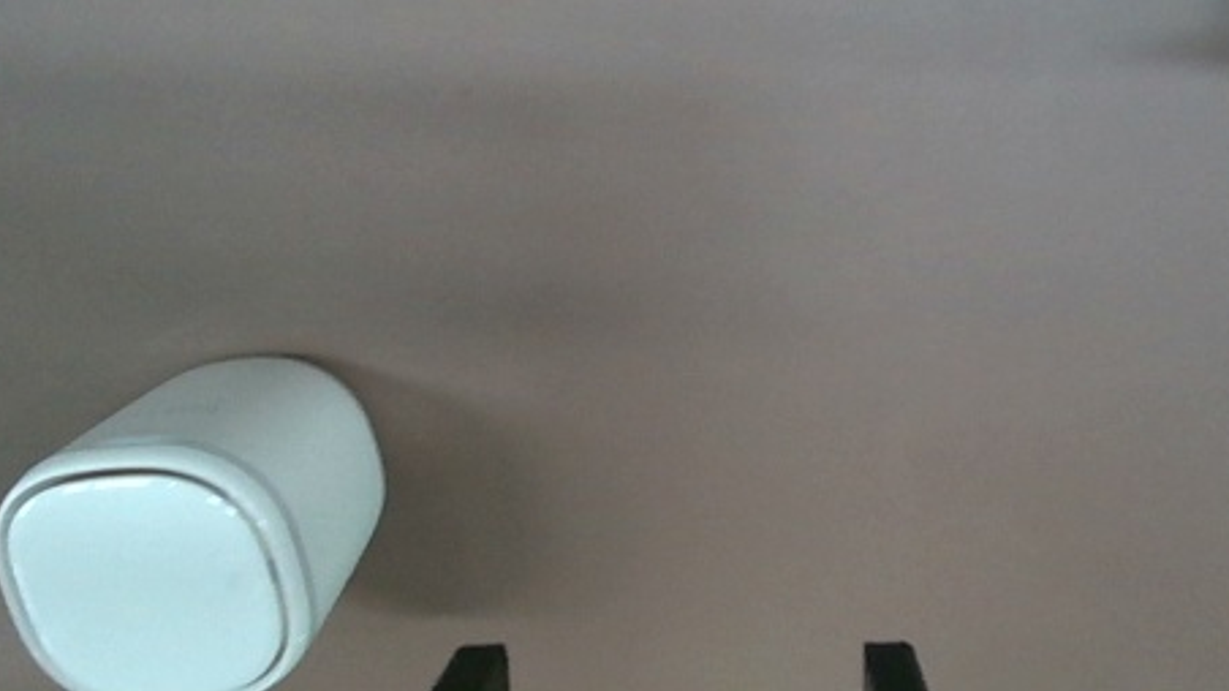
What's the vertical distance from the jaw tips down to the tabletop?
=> 394 millimeters
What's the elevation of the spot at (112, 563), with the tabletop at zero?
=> 136 millimeters
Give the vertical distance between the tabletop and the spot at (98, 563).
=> 136 millimeters
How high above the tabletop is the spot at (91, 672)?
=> 135 millimeters
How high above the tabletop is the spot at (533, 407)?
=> 0 millimeters
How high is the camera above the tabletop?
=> 523 millimeters
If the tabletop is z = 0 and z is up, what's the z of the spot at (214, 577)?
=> 135 millimeters
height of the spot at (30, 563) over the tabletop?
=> 137 millimeters
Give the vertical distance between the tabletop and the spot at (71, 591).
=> 136 millimeters
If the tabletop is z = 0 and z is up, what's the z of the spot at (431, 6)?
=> 0 millimeters
